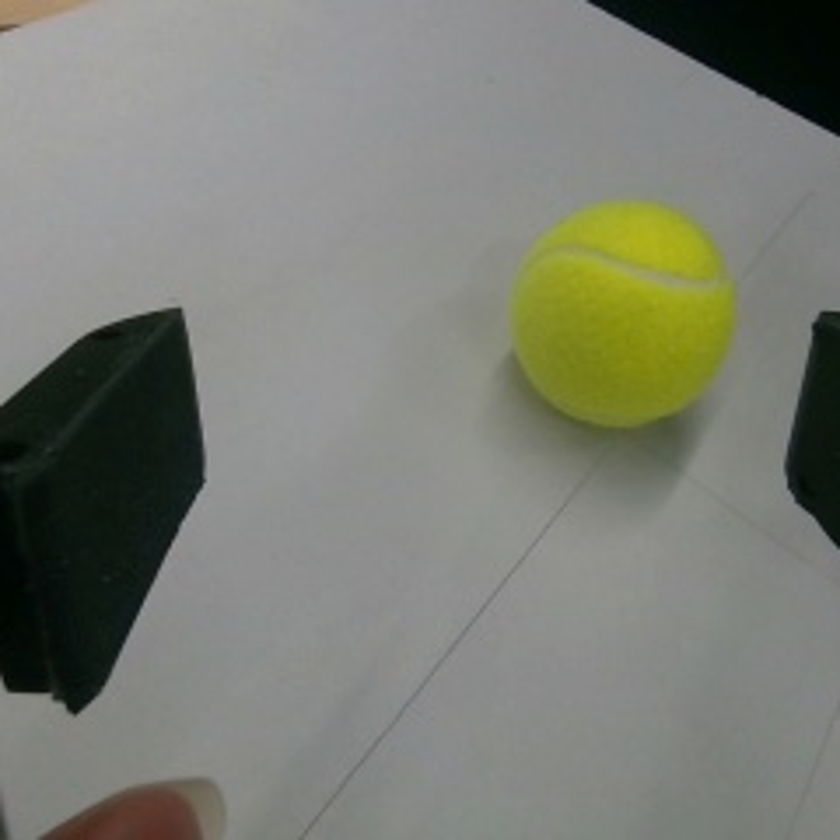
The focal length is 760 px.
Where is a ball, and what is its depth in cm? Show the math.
Pixel: (621, 313)
Endpoints: (512, 315), (733, 315)
Size in the image = 733 − 512 = 221 px
True size ≈ 6.1 cm
Depth = focal length × true size / size in the image = 760 × 6.1 / 221 = 21.0 cm
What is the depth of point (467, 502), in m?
0.223
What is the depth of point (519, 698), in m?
0.193
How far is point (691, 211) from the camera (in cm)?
32.8
